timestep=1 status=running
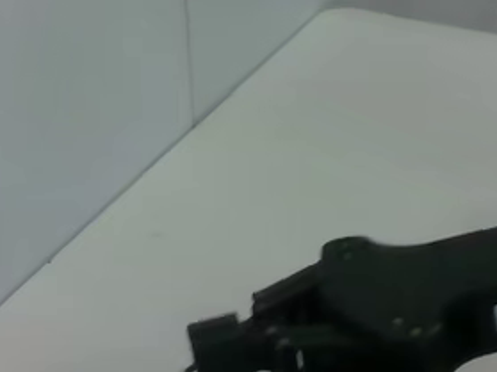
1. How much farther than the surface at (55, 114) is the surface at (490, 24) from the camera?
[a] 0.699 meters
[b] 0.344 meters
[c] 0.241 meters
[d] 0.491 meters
[a] 0.699 meters
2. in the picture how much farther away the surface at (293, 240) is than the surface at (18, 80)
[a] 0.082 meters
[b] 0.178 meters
[a] 0.082 meters
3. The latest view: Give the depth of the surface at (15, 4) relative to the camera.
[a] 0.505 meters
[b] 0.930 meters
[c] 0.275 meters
[a] 0.505 meters
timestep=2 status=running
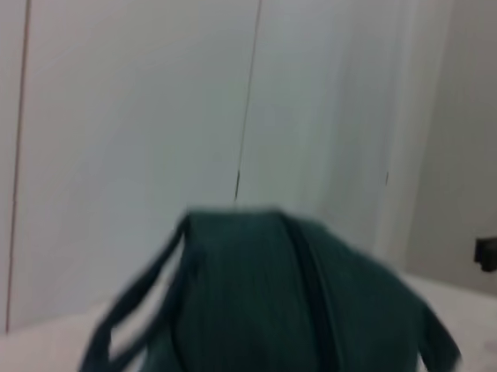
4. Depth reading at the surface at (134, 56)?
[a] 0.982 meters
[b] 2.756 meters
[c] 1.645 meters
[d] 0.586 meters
[d] 0.586 meters
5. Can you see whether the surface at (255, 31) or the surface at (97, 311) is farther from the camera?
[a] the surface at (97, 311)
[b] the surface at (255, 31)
[b] the surface at (255, 31)
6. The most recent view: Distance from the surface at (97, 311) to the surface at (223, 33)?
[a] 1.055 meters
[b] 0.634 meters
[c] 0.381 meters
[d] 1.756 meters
[c] 0.381 meters
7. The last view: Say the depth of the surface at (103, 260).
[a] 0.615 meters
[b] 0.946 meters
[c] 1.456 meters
[a] 0.615 meters
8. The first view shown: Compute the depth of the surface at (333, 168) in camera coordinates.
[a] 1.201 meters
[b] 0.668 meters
[b] 0.668 meters
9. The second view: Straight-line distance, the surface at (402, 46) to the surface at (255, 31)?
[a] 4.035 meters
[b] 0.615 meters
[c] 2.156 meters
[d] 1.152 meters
[b] 0.615 meters
